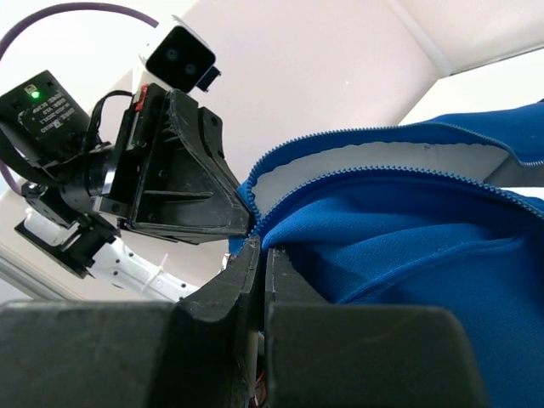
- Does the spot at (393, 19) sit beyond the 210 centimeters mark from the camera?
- no
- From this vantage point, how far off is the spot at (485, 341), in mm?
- Looks like 123 millimeters.
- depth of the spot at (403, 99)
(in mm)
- About 892 millimeters from the camera.
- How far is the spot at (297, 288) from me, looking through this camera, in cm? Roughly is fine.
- 9 centimeters, roughly.
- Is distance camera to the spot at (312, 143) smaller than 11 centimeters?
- no
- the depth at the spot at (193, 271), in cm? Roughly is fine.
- Somewhere near 83 centimeters.
